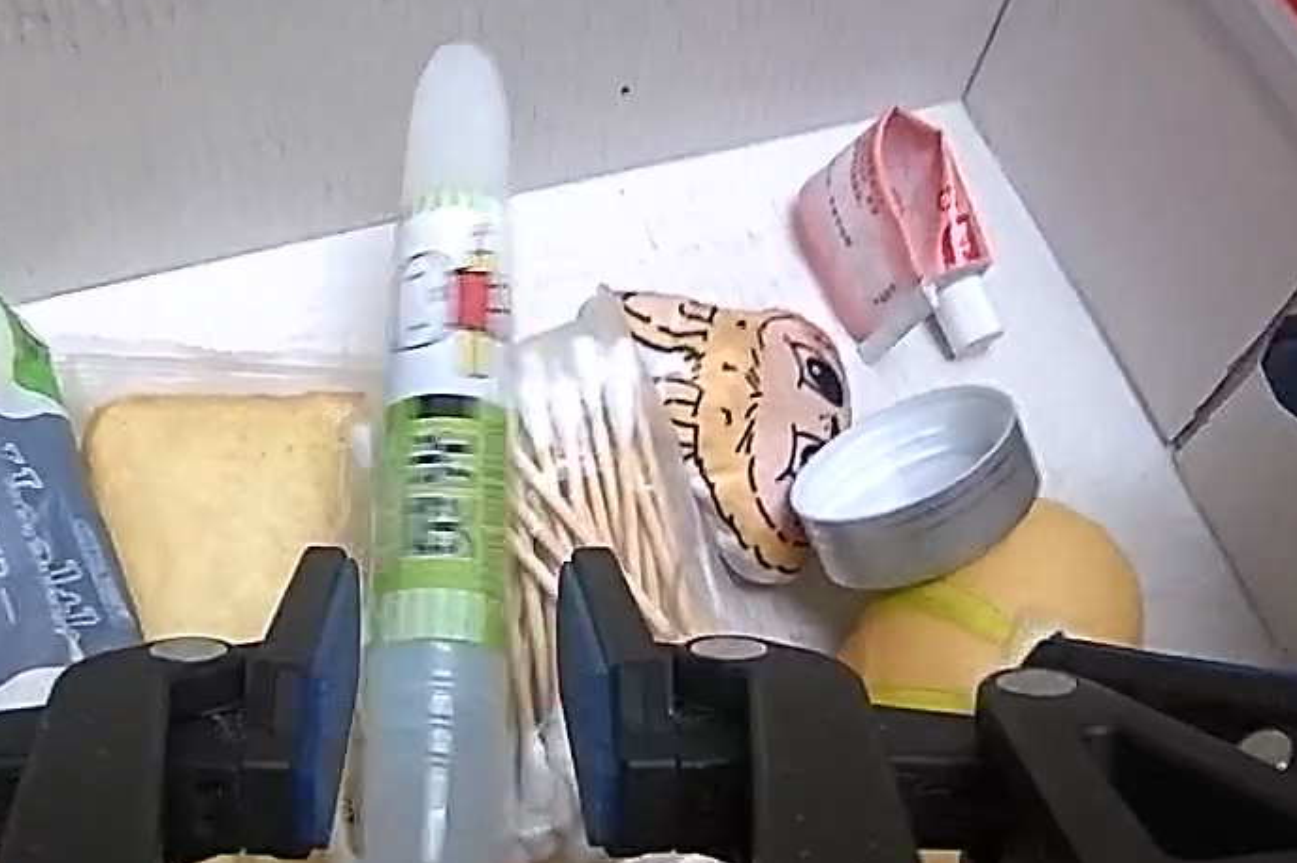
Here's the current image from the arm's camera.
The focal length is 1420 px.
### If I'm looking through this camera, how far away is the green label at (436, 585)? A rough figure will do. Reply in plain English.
The image puts the green label at (436, 585) at a depth of 149mm.

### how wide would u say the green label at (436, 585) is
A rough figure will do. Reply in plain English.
A gripper closing on the green label at (436, 585) needs an opening of about 14mm.

